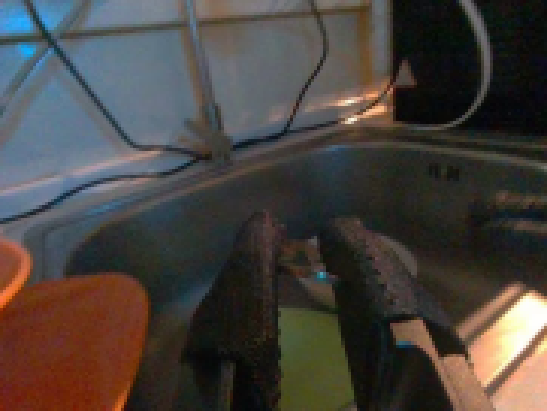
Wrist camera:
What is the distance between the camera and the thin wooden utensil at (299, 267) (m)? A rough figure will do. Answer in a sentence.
I'd estimate 0.08 meters.
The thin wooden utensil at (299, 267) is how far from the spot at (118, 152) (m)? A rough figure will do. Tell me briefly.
About 0.47 meters, straight-line.
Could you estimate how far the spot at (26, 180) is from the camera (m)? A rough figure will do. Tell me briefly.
Roughly 0.44 meters from the viewpoint.
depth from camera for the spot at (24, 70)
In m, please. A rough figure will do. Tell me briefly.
0.39 meters from the camera.
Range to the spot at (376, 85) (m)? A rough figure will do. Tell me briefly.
About 0.70 meters.
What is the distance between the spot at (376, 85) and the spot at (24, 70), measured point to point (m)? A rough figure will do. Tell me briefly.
Just about 0.59 meters.
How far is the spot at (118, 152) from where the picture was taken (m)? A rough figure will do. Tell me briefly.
Maybe 0.48 meters.
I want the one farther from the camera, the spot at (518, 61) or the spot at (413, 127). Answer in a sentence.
The spot at (413, 127), it's more distant.
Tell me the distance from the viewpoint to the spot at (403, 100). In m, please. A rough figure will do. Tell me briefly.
Estimated at 0.56 meters.
